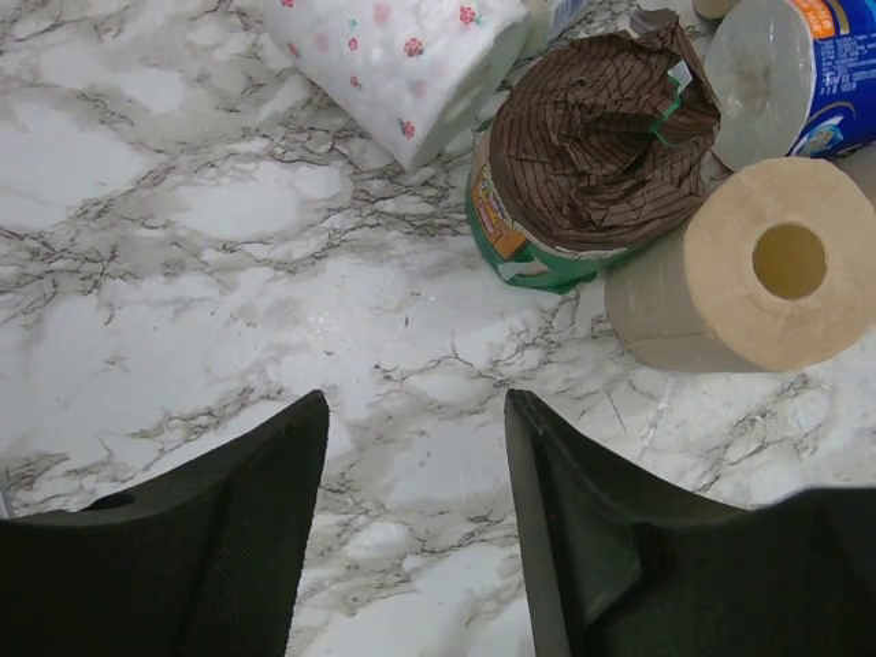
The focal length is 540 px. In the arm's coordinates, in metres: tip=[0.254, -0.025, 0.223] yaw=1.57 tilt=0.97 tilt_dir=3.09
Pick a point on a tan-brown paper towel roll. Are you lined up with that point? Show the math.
Tan-brown paper towel roll: at (764, 286)
Spot straight below the gripper: (408, 394)
Error right in the picture ≈ 0.178 m
Error up in the picture ≈ 0.053 m
Picture right, in the arm's axes = (cos(yaw), sin(yaw)) = (cos(1.57), sin(1.57)) = (0.001, 1.000)
Picture up, in the arm's axes = (-sin(yaw), cos(yaw)) = (-1.000, 0.001)
Move = error right × picture right + error up × picture up = 0.178 × (0.001, 1.000) + 0.053 × (-1.000, 0.001) = (-0.053, 0.178) m
Target = tip + move = (0.254, -0.025) + (-0.053, 0.178) = (0.201, 0.153) m
Length of the move = √((-0.053)² + 0.178²) = 0.186 m
Lined up (within 0.02 m)? 0.186 ≥ 0.02, so no
